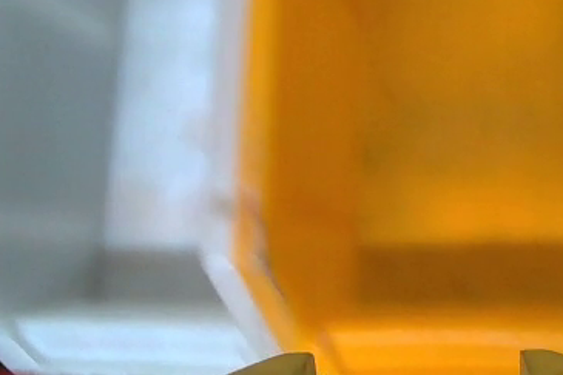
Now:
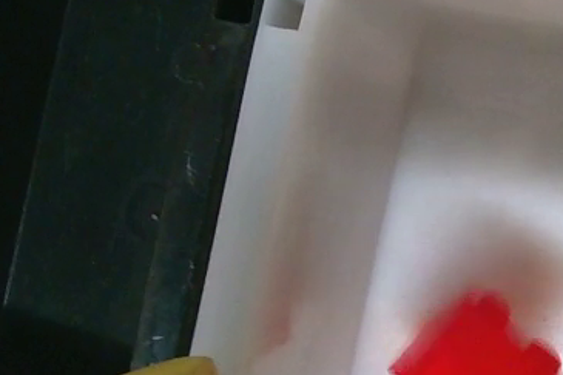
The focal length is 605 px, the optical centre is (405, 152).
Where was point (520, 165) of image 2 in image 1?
[182, 70]
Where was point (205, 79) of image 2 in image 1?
out of view
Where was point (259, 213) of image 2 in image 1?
out of view
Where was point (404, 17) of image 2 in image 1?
out of view
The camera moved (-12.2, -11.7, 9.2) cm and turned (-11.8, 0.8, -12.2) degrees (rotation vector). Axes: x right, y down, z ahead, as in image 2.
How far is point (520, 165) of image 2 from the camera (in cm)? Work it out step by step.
Same point in image 1: (182, 70)
Lens distortion: small
Without the rotation = (182, 70) rotated by (11.8, -0.8, 12.2) degrees = (196, -113)
Parallax in x = 196 - 520 = -324 px
Pixels from centre = 196 - 405 = -209 px
Depth = (focal length × move right - pixels from centre × move ahead) / parallax = (605 × (-12.2) - (-209) × 9.2) / (-324) = (-7381 - (-1922.8)) / (-324) = -5458.2 / (-324) = 16.8 cm
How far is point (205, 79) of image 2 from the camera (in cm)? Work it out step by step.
Same point in image 1: out of view, so can't triangulate
Estimated depth ≈ 10.5 cm
